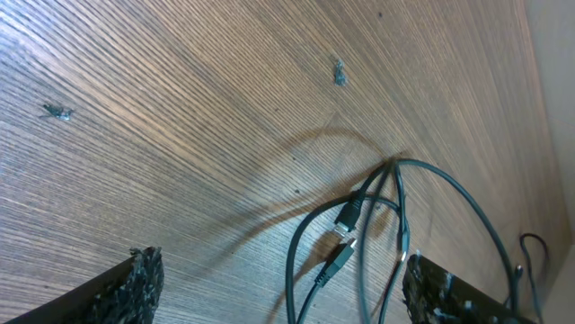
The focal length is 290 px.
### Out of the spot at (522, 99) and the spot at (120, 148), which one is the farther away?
the spot at (522, 99)

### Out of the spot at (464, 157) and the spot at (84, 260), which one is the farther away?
the spot at (464, 157)

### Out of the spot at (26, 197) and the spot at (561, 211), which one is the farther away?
the spot at (561, 211)

